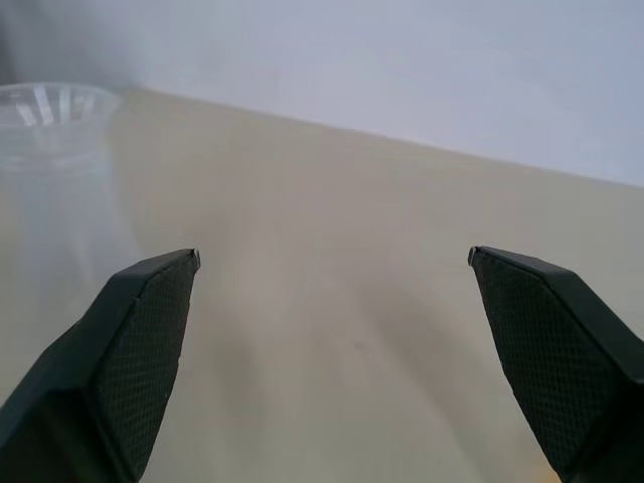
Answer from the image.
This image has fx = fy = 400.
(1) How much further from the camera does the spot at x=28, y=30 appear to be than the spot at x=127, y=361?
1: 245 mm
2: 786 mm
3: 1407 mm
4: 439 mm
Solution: 2
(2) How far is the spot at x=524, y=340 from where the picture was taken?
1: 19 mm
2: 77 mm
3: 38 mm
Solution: 2
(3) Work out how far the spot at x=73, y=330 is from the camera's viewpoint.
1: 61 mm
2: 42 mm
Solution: 1
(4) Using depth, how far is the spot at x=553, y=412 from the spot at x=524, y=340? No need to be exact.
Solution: 13 mm.
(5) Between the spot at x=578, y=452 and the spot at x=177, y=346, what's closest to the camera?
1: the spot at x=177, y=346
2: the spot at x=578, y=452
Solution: 2
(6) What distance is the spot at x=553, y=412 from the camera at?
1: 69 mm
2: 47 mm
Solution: 1
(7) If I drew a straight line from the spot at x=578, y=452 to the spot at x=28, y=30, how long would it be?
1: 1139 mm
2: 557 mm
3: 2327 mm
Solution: 1
